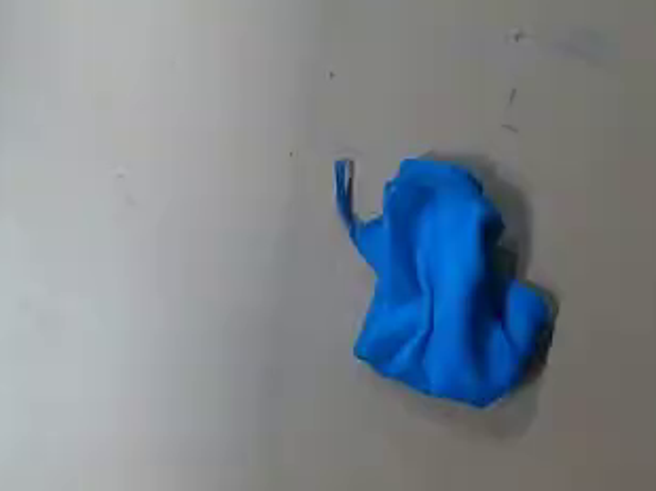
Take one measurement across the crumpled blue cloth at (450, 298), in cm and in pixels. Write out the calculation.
Real size ~ 15.5 cm
Endpoints: (433, 158), (463, 402)
Size in the image = sqrt((463 - 433)**2 + (402 - 158)**2) = 246 px
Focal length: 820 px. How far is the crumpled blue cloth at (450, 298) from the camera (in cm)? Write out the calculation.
Distance = focal length * real size / size in the image = 820 * 15.5 / 246 = 51.7 cm
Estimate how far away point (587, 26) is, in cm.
52.1
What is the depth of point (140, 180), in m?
0.545
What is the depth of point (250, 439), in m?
0.574
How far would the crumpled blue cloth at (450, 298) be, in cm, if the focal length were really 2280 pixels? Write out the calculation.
Distance = focal length * real size / size in the image = 2280 * 15.5 / 246 = 143.7 cm
